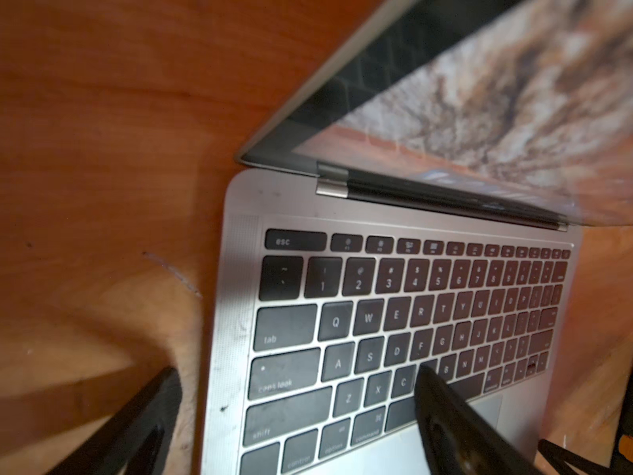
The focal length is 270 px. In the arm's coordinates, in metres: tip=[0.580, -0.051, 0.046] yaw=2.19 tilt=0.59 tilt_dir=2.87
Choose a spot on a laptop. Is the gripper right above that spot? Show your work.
Laptop: at (400, 203)
Where the gripper would land: (278, 361)
Gap right in the picture ≈ 0.063 m
Gap up in the picture ≈ 0.059 m
Picture right, in the arm's axes = (cos(yaw), sin(yaw)) = (cos(2.19), sin(2.19)) = (-0.580, 0.814)
Picture up, in the arm's axes = (-sin(yaw), cos(yaw)) = (-0.814, -0.580)
Move = gap right × picture right + gap up × picture up = 0.063 × (-0.580, 0.814) + 0.059 × (-0.814, -0.580) = (-0.085, 0.017) m
Target = tip + move = (0.580, -0.051) + (-0.085, 0.017) = (0.495, -0.034) m
Distance to move = √((-0.085)² + 0.017²) = 0.087 m
Lined up (within 0.02 m)? 0.087 ≥ 0.02, so no
